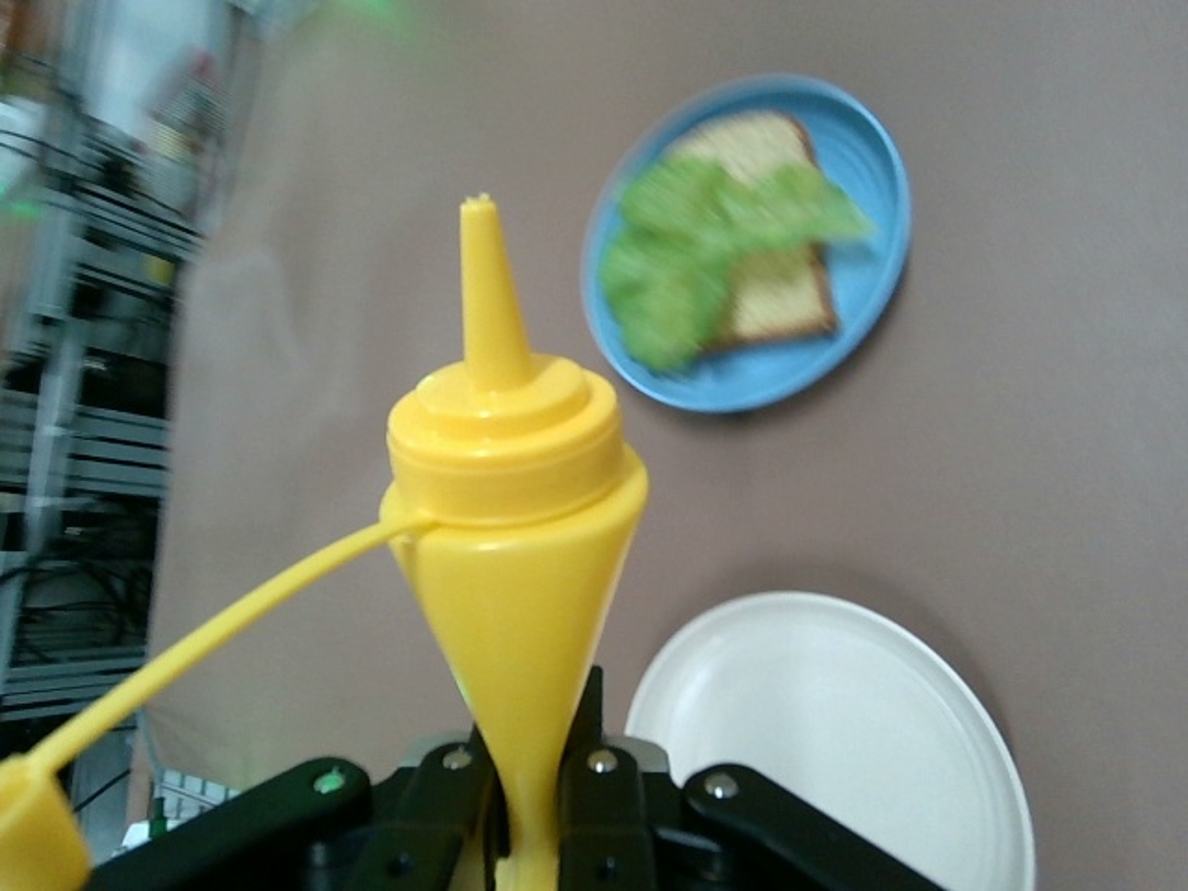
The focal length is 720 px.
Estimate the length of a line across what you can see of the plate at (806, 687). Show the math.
Real size: about 17.6 cm
Edge pixels: (662, 652), (1023, 794)
Size in pixels = sqrt((1023 - 662)^2 + (794 - 652)^2) = 388 px
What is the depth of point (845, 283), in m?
0.369
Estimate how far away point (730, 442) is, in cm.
41.3
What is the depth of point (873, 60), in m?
0.391
